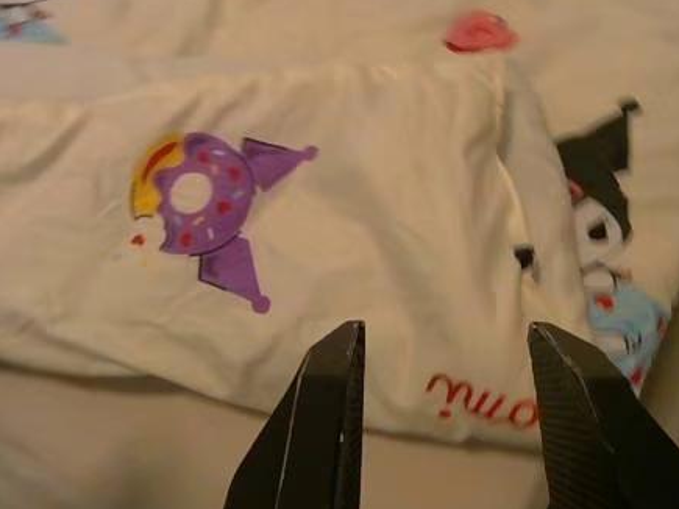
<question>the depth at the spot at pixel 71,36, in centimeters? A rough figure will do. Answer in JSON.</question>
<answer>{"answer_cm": 61}</answer>
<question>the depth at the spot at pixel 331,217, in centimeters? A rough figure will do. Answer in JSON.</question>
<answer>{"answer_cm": 43}</answer>
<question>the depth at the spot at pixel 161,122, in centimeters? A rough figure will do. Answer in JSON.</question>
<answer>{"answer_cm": 47}</answer>
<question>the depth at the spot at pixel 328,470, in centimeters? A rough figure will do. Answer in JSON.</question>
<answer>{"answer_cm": 8}</answer>
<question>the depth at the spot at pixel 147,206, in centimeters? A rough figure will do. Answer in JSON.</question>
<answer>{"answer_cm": 45}</answer>
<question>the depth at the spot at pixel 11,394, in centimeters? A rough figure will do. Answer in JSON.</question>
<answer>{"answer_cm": 49}</answer>
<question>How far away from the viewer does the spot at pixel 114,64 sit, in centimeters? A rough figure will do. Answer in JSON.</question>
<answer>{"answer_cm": 53}</answer>
